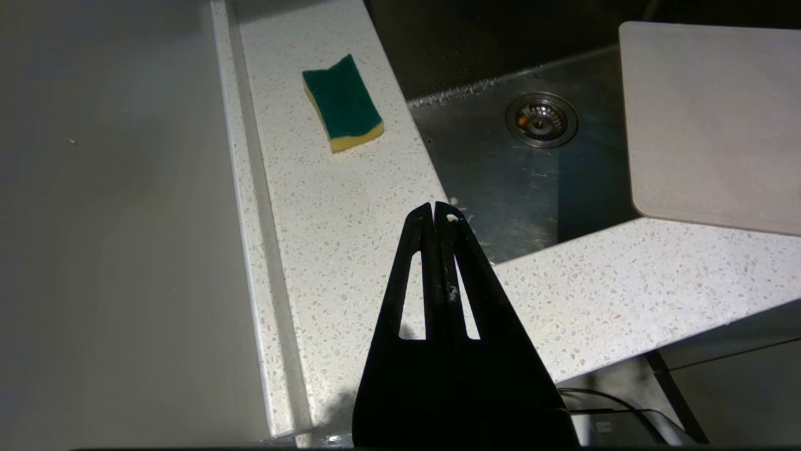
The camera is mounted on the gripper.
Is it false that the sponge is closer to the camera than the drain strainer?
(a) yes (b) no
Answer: b
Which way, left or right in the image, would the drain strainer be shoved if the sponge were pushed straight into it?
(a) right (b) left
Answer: a
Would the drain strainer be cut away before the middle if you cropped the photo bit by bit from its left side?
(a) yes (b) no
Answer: b
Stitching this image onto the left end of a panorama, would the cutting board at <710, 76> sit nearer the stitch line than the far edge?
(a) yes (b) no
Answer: a
